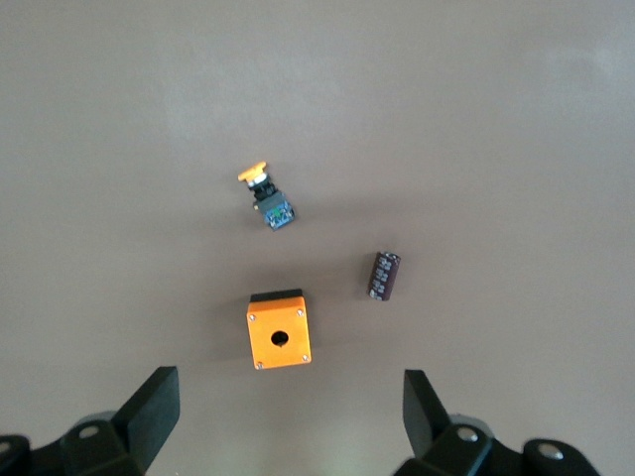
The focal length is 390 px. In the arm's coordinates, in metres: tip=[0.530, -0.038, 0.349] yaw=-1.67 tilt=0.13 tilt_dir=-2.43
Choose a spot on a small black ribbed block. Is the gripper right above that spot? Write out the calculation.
Small black ribbed block: pixel (384, 274)
Where the gripper would land: (283, 230)
Error right in the image ≈ 0.132 m
Error up in the image ≈ -0.059 m
Image right, in the arm's axes = (cos(yaw), sin(yaw)) = (cos(-1.67), sin(-1.67)) = (-0.099, -0.995)
Image up, in the arm's axes = (-sin(yaw), cos(yaw)) = (0.995, -0.099)
Move = error right · image right + error up · image up = 0.132 · (-0.099, -0.995) + (-0.059) · (0.995, -0.099) = (-0.072, -0.125) m
Target = tip + move = (0.530, -0.038) + (-0.072, -0.125) = (0.458, -0.163) m
Distance to move = √((-0.072)² + (-0.125)²) = 0.144 m
Lined up (within 0.02 m)? 0.144 ≥ 0.02, so no
